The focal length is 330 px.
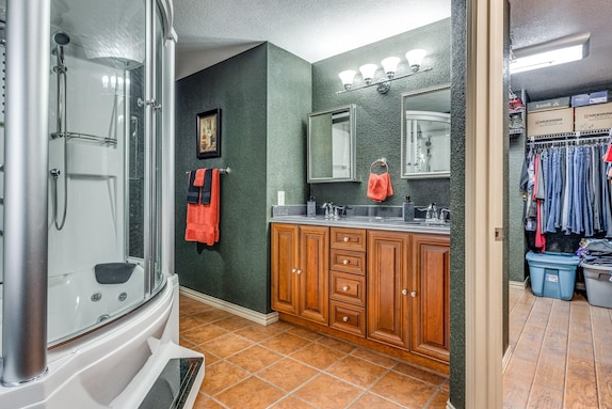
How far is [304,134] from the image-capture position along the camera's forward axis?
10.3ft

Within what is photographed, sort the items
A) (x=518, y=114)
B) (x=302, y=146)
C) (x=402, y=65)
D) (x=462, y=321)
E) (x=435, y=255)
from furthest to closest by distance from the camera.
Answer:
(x=518, y=114)
(x=302, y=146)
(x=402, y=65)
(x=435, y=255)
(x=462, y=321)

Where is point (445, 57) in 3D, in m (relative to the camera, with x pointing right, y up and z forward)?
(1.02, 1.08, 2.40)

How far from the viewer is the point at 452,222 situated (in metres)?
1.54

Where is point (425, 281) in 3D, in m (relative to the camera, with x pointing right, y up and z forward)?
(0.71, -0.45, 1.94)

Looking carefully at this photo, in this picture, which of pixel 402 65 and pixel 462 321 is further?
pixel 402 65

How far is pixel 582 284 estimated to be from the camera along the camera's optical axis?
12.0 feet

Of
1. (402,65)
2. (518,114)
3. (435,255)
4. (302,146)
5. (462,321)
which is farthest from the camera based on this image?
(518,114)

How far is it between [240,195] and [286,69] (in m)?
1.21

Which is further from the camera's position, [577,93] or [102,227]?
[577,93]

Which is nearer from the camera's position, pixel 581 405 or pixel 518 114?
pixel 581 405

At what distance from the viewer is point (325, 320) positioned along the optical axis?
2.44m

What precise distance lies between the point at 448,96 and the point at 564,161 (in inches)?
89.5

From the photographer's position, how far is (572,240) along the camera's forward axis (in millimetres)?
3834

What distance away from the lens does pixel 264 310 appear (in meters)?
2.79

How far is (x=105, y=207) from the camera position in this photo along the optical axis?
2.11 m

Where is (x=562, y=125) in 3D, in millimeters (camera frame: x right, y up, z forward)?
(2933, 904, 3760)

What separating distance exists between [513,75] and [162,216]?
3.63 metres

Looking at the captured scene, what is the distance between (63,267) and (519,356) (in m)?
2.84

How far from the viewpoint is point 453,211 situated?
153cm

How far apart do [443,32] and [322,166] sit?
4.57 feet

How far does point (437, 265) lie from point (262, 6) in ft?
6.77

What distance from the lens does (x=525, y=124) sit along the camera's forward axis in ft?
12.3
